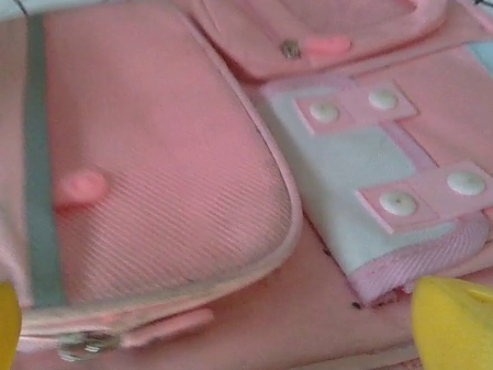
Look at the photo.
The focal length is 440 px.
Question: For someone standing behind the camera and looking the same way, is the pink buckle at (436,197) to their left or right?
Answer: right

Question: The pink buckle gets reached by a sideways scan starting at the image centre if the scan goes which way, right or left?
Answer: right

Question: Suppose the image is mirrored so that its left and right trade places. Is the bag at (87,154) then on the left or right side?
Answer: right

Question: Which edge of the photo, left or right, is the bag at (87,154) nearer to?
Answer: left

